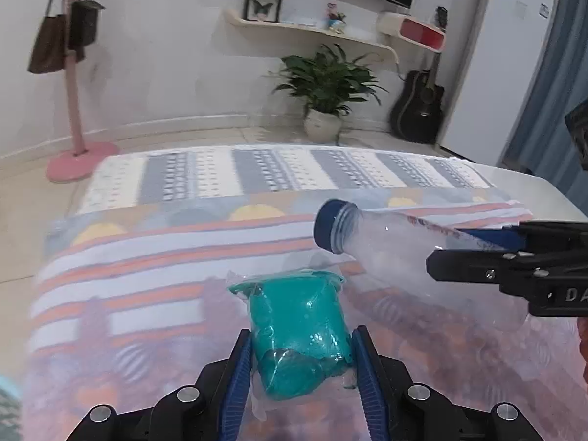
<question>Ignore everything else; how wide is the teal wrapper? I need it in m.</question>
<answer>0.034</answer>
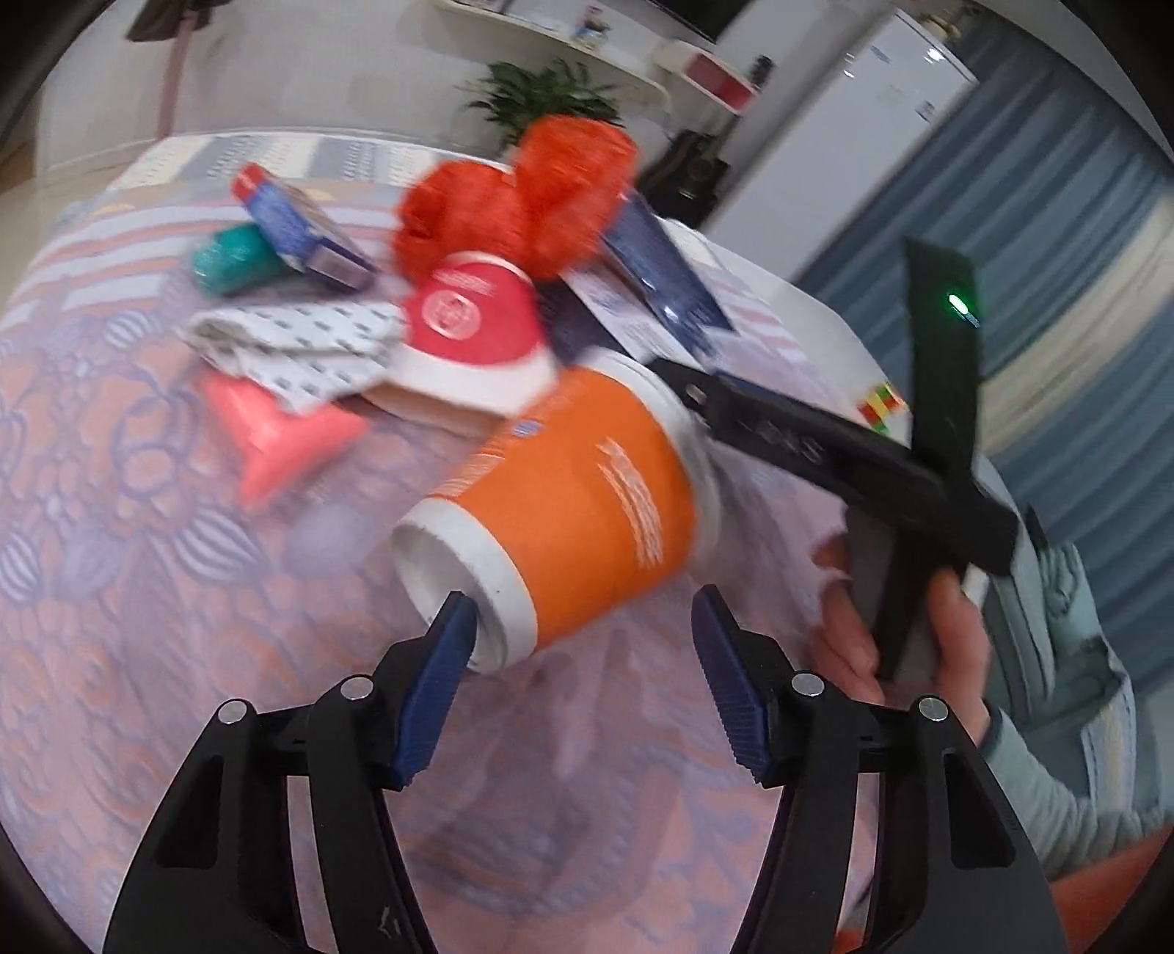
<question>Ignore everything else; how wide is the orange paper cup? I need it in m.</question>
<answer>0.068</answer>
